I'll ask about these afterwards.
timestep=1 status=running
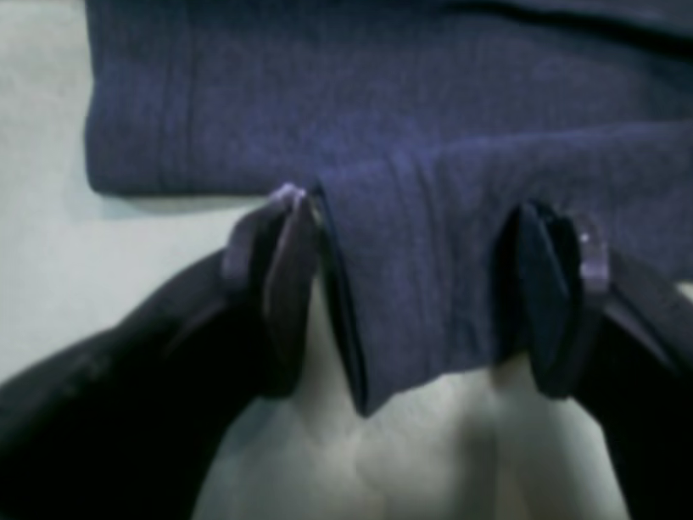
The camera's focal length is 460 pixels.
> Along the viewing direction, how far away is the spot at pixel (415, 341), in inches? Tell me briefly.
Approximately 3.9 in.
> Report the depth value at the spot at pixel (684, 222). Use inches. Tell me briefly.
About 4.3 in from the camera.
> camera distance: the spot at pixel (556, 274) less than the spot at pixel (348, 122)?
Yep.
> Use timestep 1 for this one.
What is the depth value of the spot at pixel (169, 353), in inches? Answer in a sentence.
It's roughly 2.8 in from the lens.
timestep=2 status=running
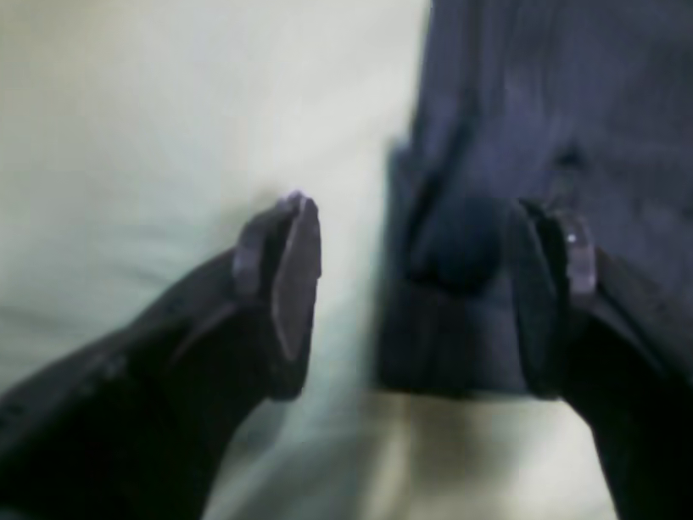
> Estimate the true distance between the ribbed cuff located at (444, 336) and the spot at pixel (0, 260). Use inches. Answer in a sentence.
My estimate is 4.8 in.
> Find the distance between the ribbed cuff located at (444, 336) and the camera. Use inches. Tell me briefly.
Approximately 5.5 in.
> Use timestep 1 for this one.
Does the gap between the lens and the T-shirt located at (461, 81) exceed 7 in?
Nope.
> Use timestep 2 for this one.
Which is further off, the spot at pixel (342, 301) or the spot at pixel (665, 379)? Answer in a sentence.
The spot at pixel (342, 301) is deeper.
